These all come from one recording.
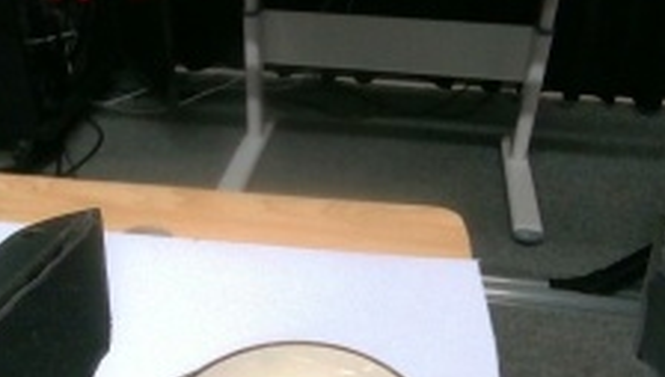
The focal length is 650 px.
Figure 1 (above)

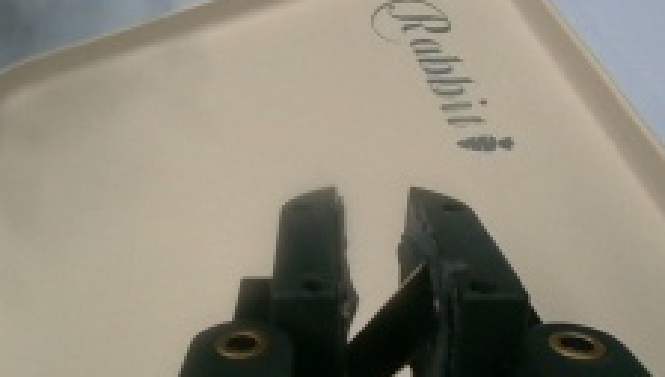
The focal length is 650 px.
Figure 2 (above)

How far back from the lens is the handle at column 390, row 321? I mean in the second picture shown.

0.09 m.

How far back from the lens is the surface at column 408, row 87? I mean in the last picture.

0.27 m.

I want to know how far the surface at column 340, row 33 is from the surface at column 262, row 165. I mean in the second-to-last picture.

0.41 m.

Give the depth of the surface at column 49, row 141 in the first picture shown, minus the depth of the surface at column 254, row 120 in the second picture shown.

1.48 m.

